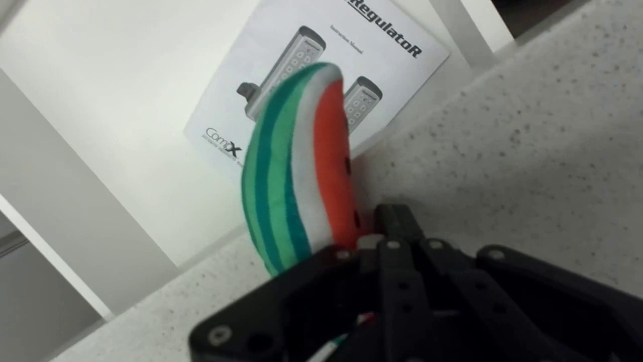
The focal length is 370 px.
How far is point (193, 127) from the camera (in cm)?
35.8
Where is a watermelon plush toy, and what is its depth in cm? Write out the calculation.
Position in the image: (302, 217)
Opposite edges: (242, 177), (349, 161)
Size in the image = sqrt((349 - 242)^2 + (177 - 161)^2) = 108 px
Physical size: about 4.5 cm
Depth = focal length * physical size / size in the image = 370 * 4.5 / 108 = 15.4 cm
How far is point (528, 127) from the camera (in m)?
0.161
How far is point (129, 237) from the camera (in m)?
0.380
